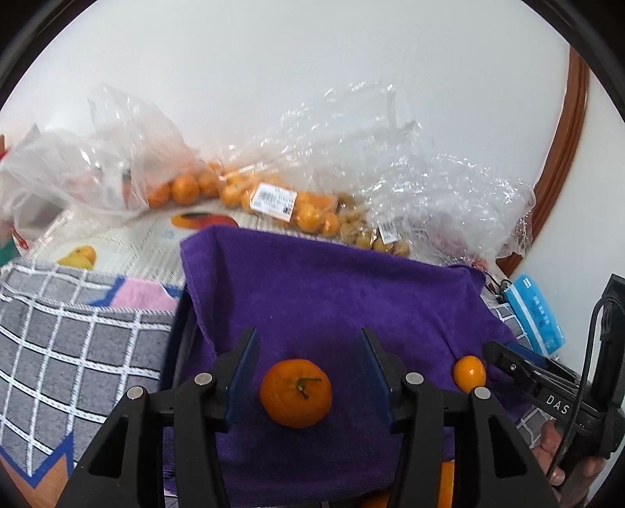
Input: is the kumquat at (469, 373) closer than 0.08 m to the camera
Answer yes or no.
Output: no
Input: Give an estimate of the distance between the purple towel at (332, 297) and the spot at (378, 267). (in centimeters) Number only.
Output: 6.6
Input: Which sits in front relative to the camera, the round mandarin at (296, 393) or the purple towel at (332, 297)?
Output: round mandarin
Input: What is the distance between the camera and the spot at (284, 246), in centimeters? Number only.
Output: 22.3
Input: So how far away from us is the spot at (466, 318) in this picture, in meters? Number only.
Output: 0.246
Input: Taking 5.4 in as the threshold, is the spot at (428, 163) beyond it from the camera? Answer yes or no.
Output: yes
